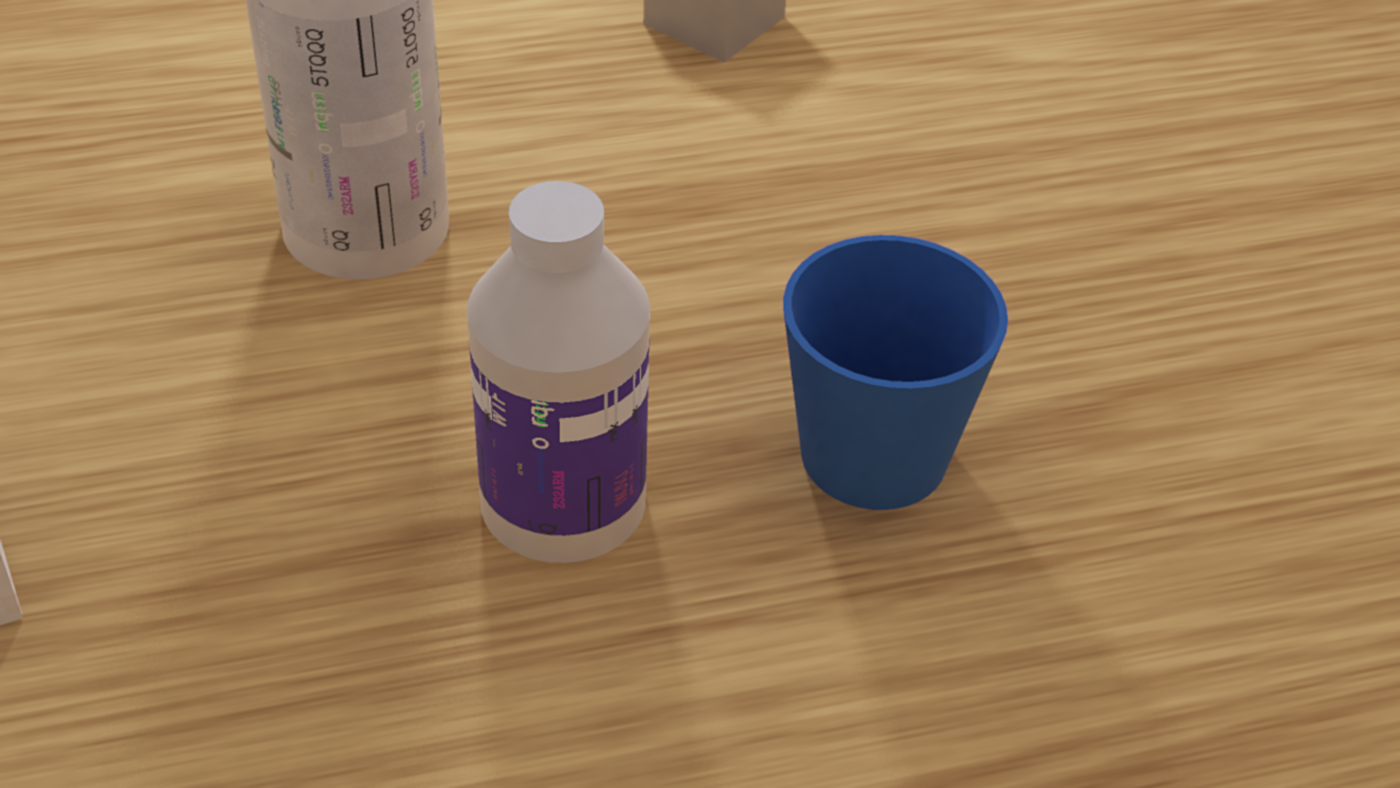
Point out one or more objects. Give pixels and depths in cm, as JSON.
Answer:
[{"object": "bottle", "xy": [560, 382], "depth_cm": 62.2}]

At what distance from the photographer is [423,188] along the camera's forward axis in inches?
30.46

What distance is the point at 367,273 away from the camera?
787 mm

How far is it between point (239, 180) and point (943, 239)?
30.4 cm

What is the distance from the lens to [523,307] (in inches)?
24.26

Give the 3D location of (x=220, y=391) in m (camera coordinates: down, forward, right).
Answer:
(-0.001, 0.741, -0.185)

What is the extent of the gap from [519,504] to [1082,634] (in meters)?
0.202

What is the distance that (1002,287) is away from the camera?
799 millimetres

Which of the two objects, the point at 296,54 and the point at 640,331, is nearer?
the point at 640,331

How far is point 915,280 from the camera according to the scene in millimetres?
709

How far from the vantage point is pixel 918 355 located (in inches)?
28.58

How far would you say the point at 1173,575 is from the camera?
2.273 feet

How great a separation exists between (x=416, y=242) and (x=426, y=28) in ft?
0.316

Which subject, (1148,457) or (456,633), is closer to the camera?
(456,633)

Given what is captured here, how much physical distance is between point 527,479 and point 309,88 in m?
0.180

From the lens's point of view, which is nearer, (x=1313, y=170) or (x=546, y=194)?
(x=546, y=194)

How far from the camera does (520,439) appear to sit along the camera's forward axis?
0.645m

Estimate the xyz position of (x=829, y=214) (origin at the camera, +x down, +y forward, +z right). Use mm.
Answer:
(-77, 828, 56)
